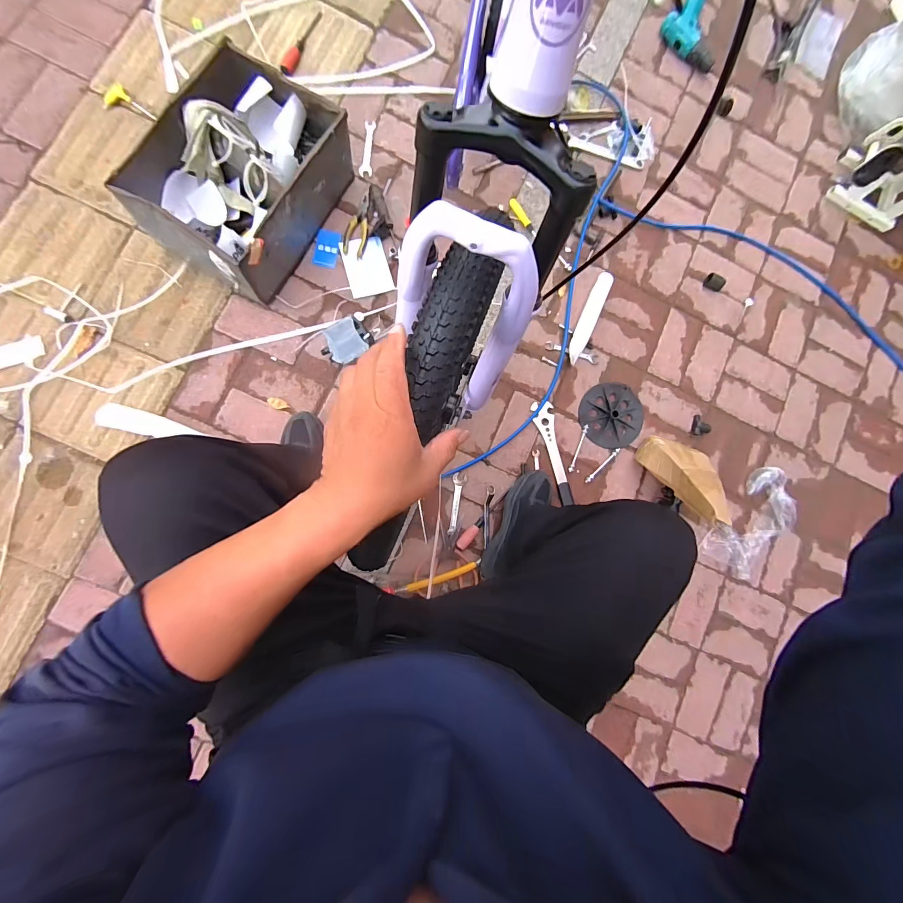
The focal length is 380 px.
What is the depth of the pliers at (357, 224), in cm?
91.9
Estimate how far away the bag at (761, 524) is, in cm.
97.1
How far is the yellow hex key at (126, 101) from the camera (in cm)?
87.9
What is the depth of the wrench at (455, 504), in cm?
90.9
